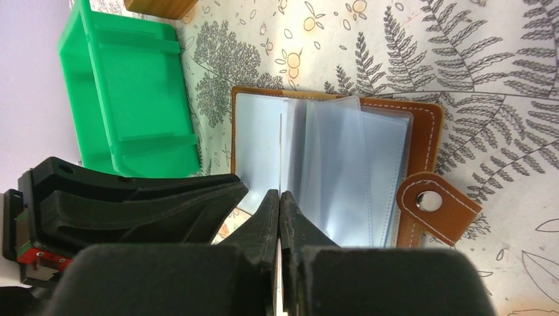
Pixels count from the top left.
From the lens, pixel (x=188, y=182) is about 0.198 m away.
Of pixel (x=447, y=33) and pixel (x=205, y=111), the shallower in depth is pixel (x=447, y=33).
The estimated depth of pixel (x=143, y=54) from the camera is 0.251 m.
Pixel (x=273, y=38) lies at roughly 0.196 m from the camera.
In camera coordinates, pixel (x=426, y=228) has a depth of 0.123 m.
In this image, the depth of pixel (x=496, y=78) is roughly 0.117 m.
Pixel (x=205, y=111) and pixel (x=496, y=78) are 0.221 m apart.
